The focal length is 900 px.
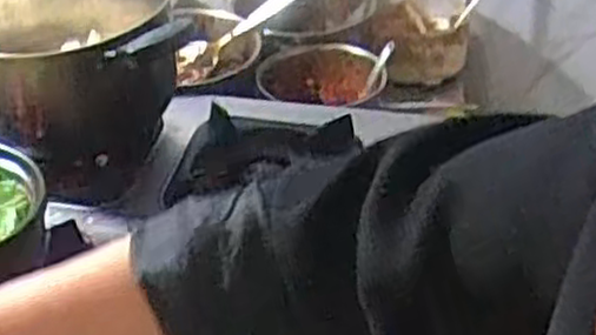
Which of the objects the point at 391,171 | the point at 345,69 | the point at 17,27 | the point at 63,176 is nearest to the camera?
the point at 391,171

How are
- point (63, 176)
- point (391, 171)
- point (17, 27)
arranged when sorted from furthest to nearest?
point (17, 27) → point (63, 176) → point (391, 171)

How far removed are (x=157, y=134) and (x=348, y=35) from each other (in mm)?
321

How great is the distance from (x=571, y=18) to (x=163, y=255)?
0.906 meters

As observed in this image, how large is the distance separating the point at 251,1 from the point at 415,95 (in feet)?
0.815

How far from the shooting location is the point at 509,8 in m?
1.213

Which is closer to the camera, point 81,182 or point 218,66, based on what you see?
point 81,182

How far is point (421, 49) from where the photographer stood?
3.930 ft

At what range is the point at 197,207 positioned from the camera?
0.443 metres

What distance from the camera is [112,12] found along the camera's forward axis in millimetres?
1047

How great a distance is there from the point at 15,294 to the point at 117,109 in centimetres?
50.5

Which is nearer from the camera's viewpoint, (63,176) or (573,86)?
(63,176)

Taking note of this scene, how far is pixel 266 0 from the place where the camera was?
44.83 inches

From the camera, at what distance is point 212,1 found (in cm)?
131.7

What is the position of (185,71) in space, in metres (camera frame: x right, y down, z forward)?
(-0.144, -0.124, 1.143)

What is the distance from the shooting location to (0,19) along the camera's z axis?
3.321 feet

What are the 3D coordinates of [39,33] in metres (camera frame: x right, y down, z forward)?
(-0.305, -0.159, 1.034)

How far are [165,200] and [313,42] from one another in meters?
0.347

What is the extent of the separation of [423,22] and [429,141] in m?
0.851

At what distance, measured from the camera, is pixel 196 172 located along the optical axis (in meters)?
0.908

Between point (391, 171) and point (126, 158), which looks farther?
point (126, 158)

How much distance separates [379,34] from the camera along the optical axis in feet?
3.859

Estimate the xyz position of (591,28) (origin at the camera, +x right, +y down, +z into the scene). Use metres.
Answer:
(0.372, -0.179, 1.195)
